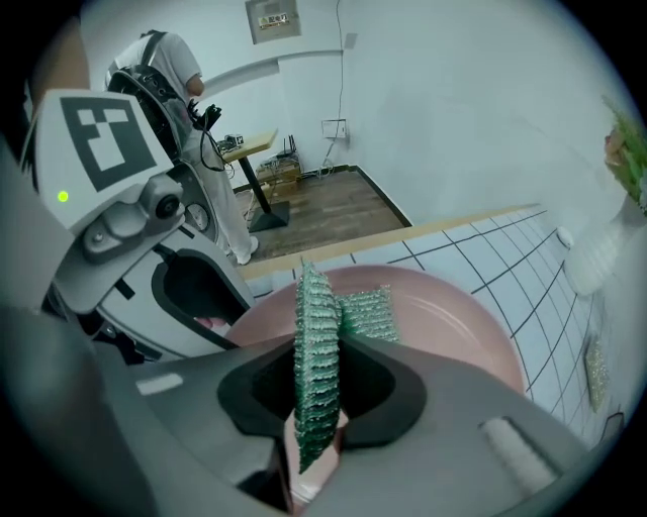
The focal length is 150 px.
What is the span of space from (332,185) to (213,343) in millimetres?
1855

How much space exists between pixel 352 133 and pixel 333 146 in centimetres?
27.7

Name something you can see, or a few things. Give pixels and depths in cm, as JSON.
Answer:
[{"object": "plate", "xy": [446, 323], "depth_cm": 10.1}, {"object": "cloth", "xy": [315, 364], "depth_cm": 6.4}]

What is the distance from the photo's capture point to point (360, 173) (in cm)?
172.1

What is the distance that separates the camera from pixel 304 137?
149.0cm

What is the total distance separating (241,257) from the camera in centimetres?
109.3

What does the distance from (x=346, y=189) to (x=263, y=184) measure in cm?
95.3

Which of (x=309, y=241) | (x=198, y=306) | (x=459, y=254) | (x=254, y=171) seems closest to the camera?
(x=198, y=306)

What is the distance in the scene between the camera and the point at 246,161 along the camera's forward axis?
0.946 metres

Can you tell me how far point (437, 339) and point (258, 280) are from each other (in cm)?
18.7

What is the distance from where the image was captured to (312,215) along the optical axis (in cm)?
139.0

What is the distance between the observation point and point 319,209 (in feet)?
4.692

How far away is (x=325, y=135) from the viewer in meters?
1.489

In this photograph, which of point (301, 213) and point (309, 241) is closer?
point (309, 241)

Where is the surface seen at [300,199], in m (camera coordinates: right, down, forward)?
(-0.242, -0.654, 1.577)

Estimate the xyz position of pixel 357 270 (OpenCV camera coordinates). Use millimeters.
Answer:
(28, 8, 122)

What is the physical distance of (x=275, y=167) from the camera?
5.098 ft

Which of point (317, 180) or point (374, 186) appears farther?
point (317, 180)
